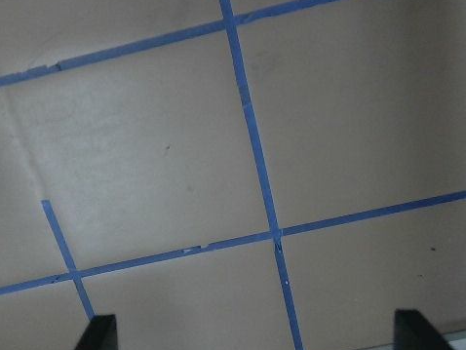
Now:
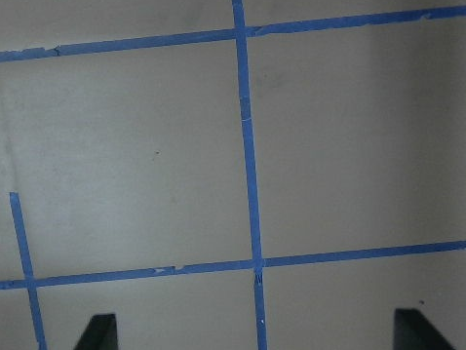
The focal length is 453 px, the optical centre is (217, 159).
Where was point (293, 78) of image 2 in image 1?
[288, 59]
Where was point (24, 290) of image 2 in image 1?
[71, 281]
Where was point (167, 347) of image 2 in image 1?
[204, 314]
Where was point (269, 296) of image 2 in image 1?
[290, 260]
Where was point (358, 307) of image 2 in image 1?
[374, 260]
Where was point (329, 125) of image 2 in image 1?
[327, 99]
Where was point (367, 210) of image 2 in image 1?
[373, 173]
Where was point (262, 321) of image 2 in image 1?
[286, 282]
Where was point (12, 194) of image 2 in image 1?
[43, 202]
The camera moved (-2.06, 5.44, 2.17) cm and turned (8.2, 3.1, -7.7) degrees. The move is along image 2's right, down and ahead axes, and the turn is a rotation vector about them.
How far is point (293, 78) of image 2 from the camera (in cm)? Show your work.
In image 1: (288, 59)
Lens distortion: small
With the camera's turn undone = (288, 59) rotated by (-8.2, -3.1, 7.7) degrees = (270, 134)
Parallax in y = 134 - 78 = 56 px
Pixels from centre = 134 - 159 = -25 px
Depth = (focal length × move down - pixels from centre × move ahead) / parallax = (453 × 5.44 - (-25) × 2.17) / 56 = (2464.32 - (-54.25)) / 56 = 2518.57 / 56 = 45.0 cm
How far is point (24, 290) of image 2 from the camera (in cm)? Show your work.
In image 1: (71, 281)
Lens distortion: small
With the camera's turn undone = (71, 281) rotated by (-8.2, -3.1, 7.7) degrees = (15, 333)
Parallax in y = 333 - 290 = 43 px
Pixels from centre = 333 - 159 = 174 px
Depth = (focal length × move down - pixels from centre × move ahead) / parallax = (453 × 5.44 - 174 × 2.17) / 43 = (2464.32 - 377.58) / 43 = 2086.74 / 43 = 48.5 cm
